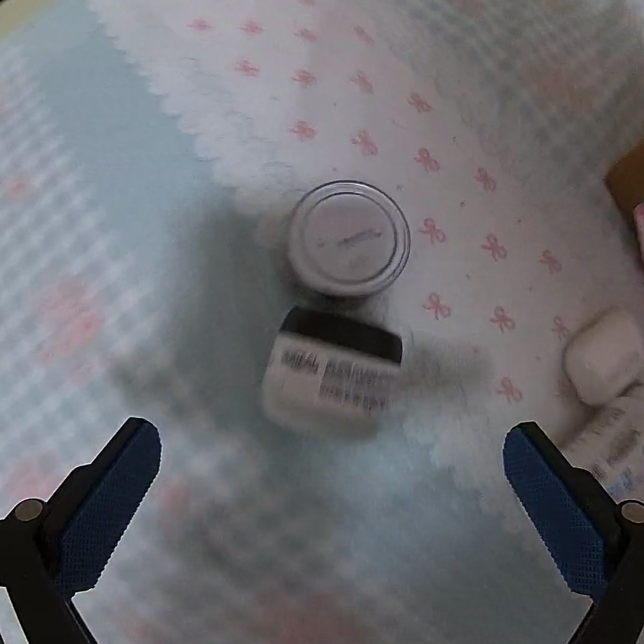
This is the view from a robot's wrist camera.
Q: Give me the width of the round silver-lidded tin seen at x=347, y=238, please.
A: 5.2 centimeters
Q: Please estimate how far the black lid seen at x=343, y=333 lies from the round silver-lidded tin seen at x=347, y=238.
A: 4.2 centimeters
